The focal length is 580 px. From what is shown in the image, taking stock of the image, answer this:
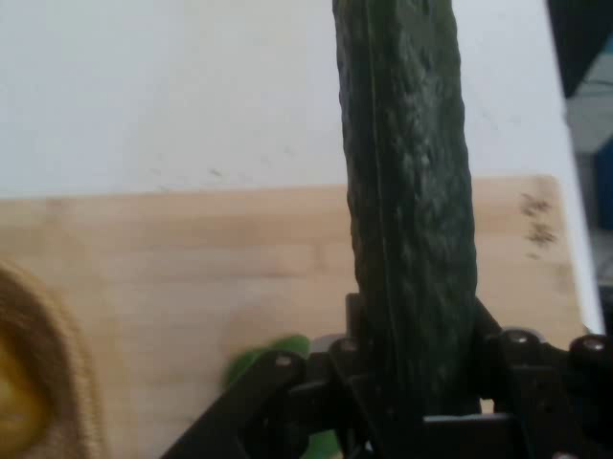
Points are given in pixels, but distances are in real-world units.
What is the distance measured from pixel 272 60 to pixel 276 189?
11.3cm

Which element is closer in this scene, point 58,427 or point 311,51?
point 58,427

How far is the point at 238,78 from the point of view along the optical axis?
461mm

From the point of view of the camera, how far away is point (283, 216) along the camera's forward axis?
16.58 inches

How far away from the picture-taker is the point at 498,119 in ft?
1.487

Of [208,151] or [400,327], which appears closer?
[400,327]

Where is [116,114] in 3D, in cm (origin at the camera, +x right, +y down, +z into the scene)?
(-14.7, -8.8, 44.9)

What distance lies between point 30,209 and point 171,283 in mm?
118

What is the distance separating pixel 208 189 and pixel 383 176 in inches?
11.97

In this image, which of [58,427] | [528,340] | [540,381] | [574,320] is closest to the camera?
[540,381]

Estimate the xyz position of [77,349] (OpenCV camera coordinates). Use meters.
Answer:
(-0.122, 0.064, 0.310)

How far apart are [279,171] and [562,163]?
0.215 metres

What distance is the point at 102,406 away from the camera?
1.231 ft

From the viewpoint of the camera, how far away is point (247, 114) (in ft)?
1.478

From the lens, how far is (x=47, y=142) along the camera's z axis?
1.442ft

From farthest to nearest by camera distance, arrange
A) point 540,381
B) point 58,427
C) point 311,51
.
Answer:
point 311,51
point 58,427
point 540,381

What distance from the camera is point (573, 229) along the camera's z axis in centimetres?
42.8

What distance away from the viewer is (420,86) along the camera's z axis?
138 mm

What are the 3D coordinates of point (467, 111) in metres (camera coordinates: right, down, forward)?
(0.126, -0.092, 0.455)

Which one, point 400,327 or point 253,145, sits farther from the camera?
point 253,145

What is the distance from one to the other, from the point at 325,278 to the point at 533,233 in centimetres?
15.4

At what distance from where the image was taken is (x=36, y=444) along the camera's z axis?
33.9cm

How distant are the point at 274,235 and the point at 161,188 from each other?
9.2cm
